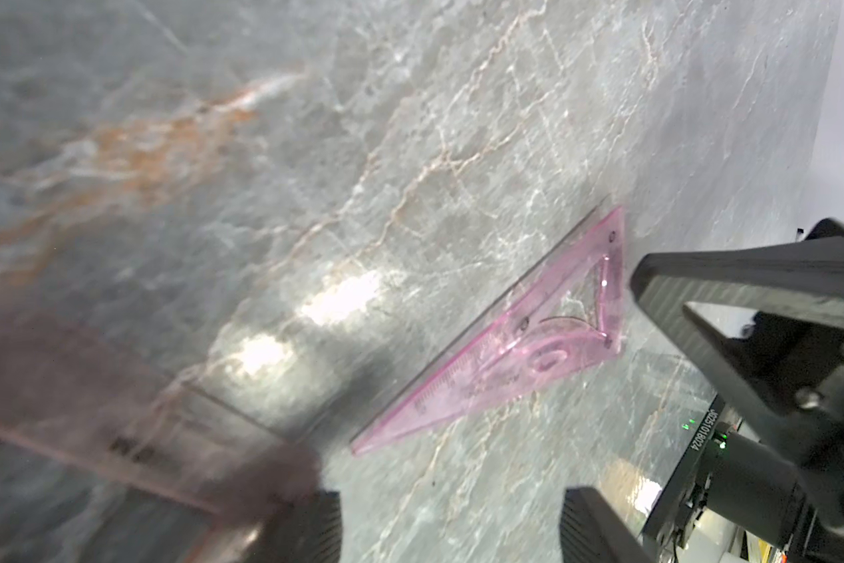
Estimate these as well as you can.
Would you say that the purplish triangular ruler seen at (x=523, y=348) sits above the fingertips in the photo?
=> yes
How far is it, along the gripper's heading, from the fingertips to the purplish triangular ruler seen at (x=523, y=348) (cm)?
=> 5.1cm
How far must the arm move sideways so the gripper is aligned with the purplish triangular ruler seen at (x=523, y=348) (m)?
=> right by 0.026m
